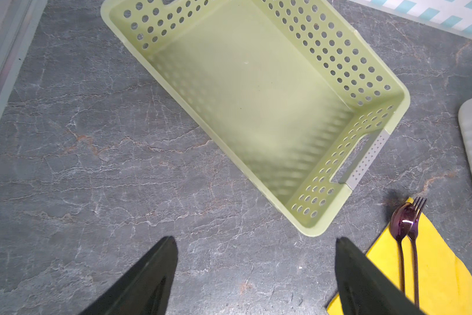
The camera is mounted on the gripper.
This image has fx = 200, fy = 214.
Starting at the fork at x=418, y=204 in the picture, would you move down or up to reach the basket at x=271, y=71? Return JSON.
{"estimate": "up"}
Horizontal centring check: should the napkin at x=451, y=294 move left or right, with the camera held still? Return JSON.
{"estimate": "left"}
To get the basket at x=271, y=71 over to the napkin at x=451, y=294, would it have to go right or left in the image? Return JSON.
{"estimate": "right"}
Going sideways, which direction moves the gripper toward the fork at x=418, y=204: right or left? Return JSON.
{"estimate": "right"}
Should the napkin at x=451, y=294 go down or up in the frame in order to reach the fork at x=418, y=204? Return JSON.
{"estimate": "up"}
